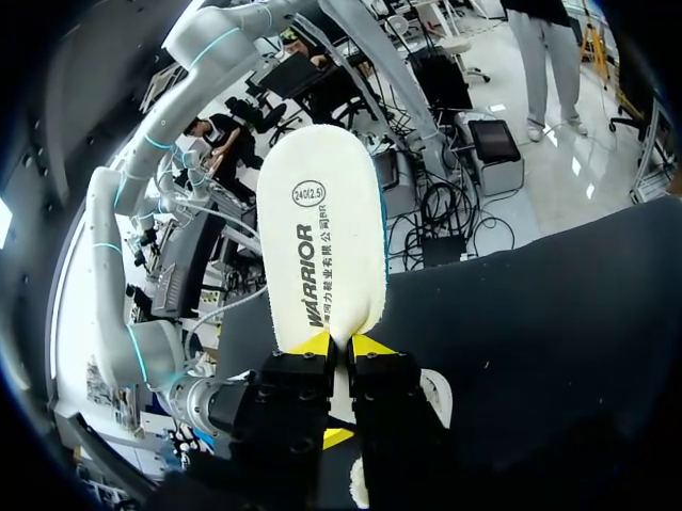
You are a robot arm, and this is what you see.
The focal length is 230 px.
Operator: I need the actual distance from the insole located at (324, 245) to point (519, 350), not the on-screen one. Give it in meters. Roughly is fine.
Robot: It comes to 0.25 meters.
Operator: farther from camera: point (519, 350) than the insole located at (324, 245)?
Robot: yes
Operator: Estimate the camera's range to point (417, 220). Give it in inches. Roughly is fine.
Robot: 42 inches.
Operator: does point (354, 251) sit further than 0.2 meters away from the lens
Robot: no
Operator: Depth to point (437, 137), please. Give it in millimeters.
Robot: Roughly 851 millimeters.
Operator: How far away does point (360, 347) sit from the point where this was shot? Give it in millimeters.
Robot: Roughly 96 millimeters.
